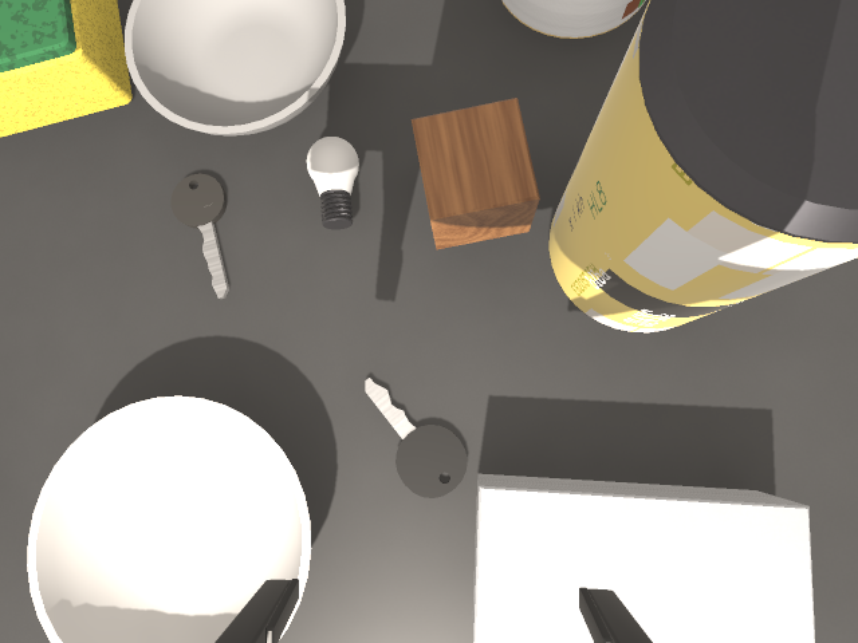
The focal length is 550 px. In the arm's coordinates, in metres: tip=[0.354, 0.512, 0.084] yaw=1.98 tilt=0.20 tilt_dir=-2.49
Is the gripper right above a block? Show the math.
Block: pixel (644, 555)
Spot straight below the gripper: (451, 515)
Gap right in the image ≈ 0.058 m
Gap up in the image ≈ -0.004 m
Image right, in the arm's axes = (cos(yaw), sin(yaw)) = (cos(1.98), sin(1.98)) = (-0.398, 0.917)
Image up, in the arm's axes = (-sin(yaw), cos(yaw)) = (-0.917, -0.398)
Move = gap right × image right + gap up × image up = 0.058 × (-0.398, 0.917) + (-0.004) × (-0.917, -0.398) = (-0.019, 0.055) m
Goal = tip + move = (0.354, 0.512) + (-0.019, 0.055) = (0.335, 0.567) m
Length of the move = √((-0.019)² + 0.055²) = 0.058 m
Lined up (within 0.02 m)? 0.058 ≥ 0.02, so no
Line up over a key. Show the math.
Key: pixel (422, 449)
Spot straight below the gripper: (451, 515)
Gap right in the image ≈ -0.011 m
Gap up in the image ≈ 0.023 m
Image right, in the arm's axes = (cos(yaw), sin(yaw)) = (cos(1.98), sin(1.98)) = (-0.398, 0.917)
Image up, in the arm's axes = (-sin(yaw), cos(yaw)) = (-0.917, -0.398)
Move = gap right × image right + gap up × image up = -0.011 × (-0.398, 0.917) + 0.023 × (-0.917, -0.398) = (-0.017, -0.019) m
Goal = tip + move = (0.354, 0.512) + (-0.017, -0.019) = (0.337, 0.493) m
Length of the move = √((-0.017)² + (-0.019)²) = 0.025 m
Lined up before moving (within 0.02 m)? 0.025 ≥ 0.02, so no
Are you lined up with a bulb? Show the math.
Bulb: pixel (334, 178)
Spot straight below the gripper: (451, 515)
Gap right in the image ≈ -0.045 m
Gap up in the image ≈ 0.122 m
Image right, in the arm's axes = (cos(yaw), sin(yaw)) = (cos(1.98), sin(1.98)) = (-0.398, 0.917)
Image up, in the arm's axes = (-sin(yaw), cos(yaw)) = (-0.917, -0.398)
Move = gap right × image right + gap up × image up = -0.045 × (-0.398, 0.917) + 0.122 × (-0.917, -0.398) = (-0.094, -0.090) m
Goal = tip + move = (0.354, 0.512) + (-0.094, -0.090) = (0.260, 0.422) m
Length of the move = √((-0.094)² + (-0.090)²) = 0.130 m
Lined up (within 0.02 m)? 0.130 ≥ 0.02, so no
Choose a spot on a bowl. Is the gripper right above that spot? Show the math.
Bowl: pixel (164, 525)
Spot straight below the gripper: (451, 515)
Gap right in the image ≈ -0.106 m
Gap up in the image ≈ -0.006 m
Image right, in the arm's axes = (cos(yaw), sin(yaw)) = (cos(1.98), sin(1.98)) = (-0.398, 0.917)
Image up, in the arm's axes = (-sin(yaw), cos(yaw)) = (-0.917, -0.398)
Move = gap right × image right + gap up × image up = -0.106 × (-0.398, 0.917) + (-0.006) × (-0.917, -0.398) = (0.048, -0.095) m
Goal = tip + move = (0.354, 0.512) + (0.048, -0.095) = (0.402, 0.417) m
Length of the move = √(0.048² + (-0.095)²) = 0.106 m
Lined up (within 0.02 m)? 0.106 ≥ 0.02, so no
